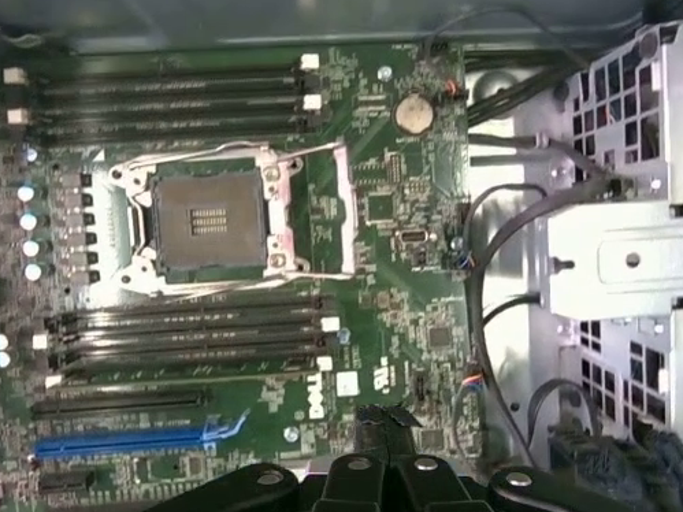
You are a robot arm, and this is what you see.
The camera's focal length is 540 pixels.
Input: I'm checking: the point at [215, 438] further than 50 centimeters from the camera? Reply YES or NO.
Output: NO.
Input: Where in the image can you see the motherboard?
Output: [388, 196]
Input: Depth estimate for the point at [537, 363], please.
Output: Roughly 31.9 centimeters.
